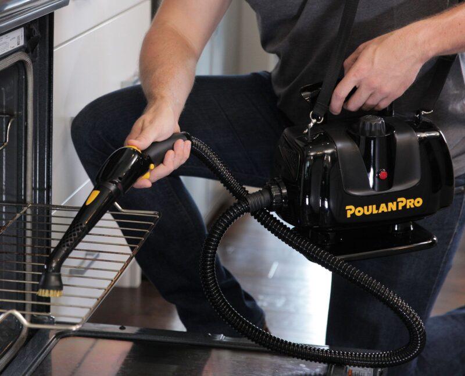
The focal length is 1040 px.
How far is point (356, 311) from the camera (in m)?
2.09
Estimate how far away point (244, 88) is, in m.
2.19
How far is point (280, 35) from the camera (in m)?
2.15
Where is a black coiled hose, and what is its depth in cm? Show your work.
Position in the image: (313, 257)
Edges: (191, 138), (400, 364)
Size in pixels = sqrt((400 - 191)^2 + (364 - 138)^2) = 308 px
Physical size: about 52.0 cm
Depth = focal length * physical size / size in pixels = 1040 * 52.0 / 308 = 175.6 cm
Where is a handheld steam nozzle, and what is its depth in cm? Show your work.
Position in the image: (102, 202)
Edges: (37, 293), (175, 133)
Size in pixels = sqrt((175 - 37)^2 + (293 - 133)^2) = 211 px
Physical size: about 31.0 cm
Depth = focal length * physical size / size in pixels = 1040 * 31.0 / 211 = 152.8 cm
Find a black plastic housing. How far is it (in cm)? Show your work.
Position in the image: (357, 180)
Edges: (285, 185), (453, 169)
Size in pixels = sqrt((453 - 285)^2 + (185 - 169)^2) = 169 px
Physical size: about 27.3 cm
Depth = focal length * physical size / size in pixels = 1040 * 27.3 / 169 = 168.0 cm
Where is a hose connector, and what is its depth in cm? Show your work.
Position in the image: (276, 194)
Edges: (275, 177), (278, 209)
Size in pixels = sqrt((278 - 275)^2 + (209 - 177)^2) = 32 px
Physical size: about 5.2 cm
Depth = focal length * physical size / size in pixels = 1040 * 5.2 / 32 = 169.0 cm
